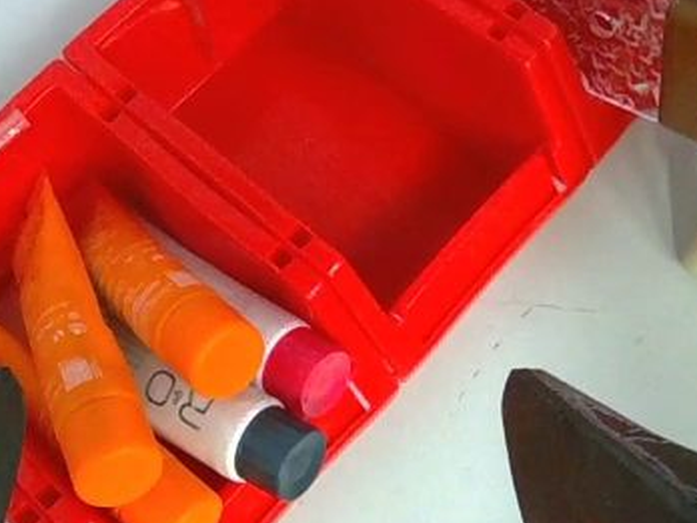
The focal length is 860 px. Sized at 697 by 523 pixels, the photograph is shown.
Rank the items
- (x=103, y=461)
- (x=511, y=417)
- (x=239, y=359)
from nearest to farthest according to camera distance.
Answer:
(x=511, y=417)
(x=103, y=461)
(x=239, y=359)

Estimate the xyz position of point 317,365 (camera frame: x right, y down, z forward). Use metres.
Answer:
(-0.011, 0.036, 0.295)

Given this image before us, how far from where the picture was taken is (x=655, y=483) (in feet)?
0.309

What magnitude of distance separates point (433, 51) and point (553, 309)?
12.1 cm

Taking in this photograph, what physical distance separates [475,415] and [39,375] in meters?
0.179

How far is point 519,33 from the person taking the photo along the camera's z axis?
0.333 m

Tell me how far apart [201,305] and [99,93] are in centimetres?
10.0

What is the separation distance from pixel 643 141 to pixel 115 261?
247 mm

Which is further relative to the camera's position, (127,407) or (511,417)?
(127,407)

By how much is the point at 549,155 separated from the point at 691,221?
0.087 m

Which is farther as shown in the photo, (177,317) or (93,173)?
(93,173)

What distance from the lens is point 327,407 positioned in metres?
0.308

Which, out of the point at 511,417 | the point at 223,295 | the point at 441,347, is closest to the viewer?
the point at 511,417

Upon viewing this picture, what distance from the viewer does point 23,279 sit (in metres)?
0.317

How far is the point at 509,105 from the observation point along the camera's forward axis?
352 millimetres

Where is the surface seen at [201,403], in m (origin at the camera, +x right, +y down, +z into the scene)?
(-0.051, 0.049, 0.291)

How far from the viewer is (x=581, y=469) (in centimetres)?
11.5

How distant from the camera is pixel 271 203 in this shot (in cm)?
30.6

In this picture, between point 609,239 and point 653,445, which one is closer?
point 653,445

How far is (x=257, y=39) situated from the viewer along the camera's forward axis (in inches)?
16.31

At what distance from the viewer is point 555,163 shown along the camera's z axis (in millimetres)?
353

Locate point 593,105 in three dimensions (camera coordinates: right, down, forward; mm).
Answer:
(96, -62, 354)

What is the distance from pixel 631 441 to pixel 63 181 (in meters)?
0.289
